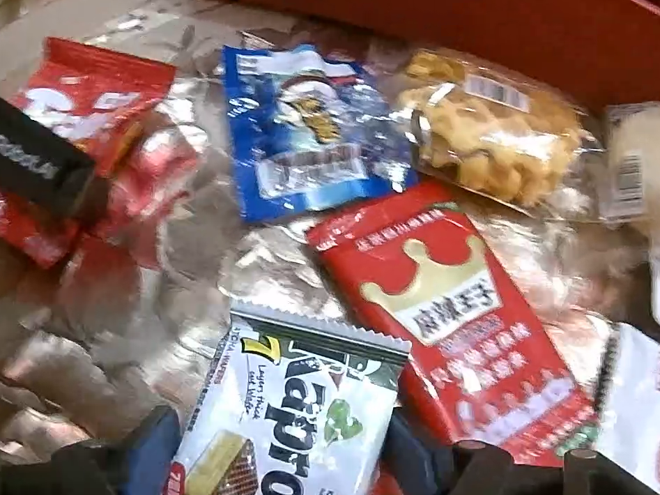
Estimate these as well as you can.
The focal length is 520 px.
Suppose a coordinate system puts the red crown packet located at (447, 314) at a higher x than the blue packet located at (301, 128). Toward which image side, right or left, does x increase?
right

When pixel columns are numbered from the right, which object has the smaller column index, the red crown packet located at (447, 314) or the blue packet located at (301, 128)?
the red crown packet

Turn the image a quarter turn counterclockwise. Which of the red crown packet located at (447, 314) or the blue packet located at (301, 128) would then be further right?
the red crown packet

